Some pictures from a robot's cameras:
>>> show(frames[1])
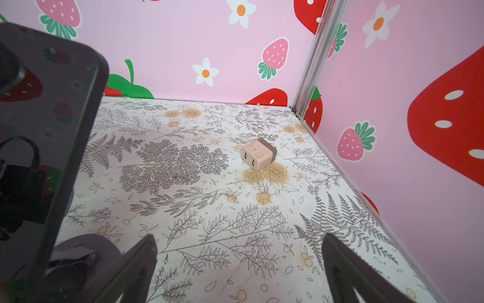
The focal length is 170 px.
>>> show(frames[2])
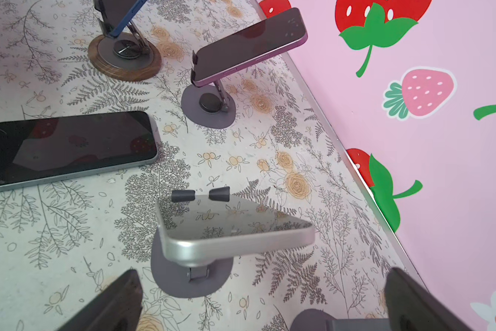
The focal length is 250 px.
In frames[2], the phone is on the left.
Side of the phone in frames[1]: left.
